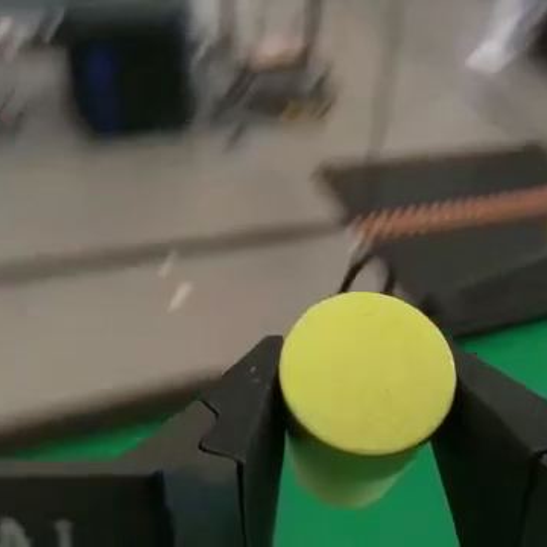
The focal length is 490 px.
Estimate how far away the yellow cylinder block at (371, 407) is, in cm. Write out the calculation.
Actual size ≈ 2.8 cm
Opposite edges: (284, 338), (421, 447)
Apparent size = √((421 - 284)² + (447 - 338)²) = 175 px
Distance = focal length · actual size / apparent size = 490 · 2.8 / 175 = 7.8 cm
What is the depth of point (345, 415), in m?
0.078
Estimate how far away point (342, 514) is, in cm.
35.2
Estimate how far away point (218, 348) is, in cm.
142.1
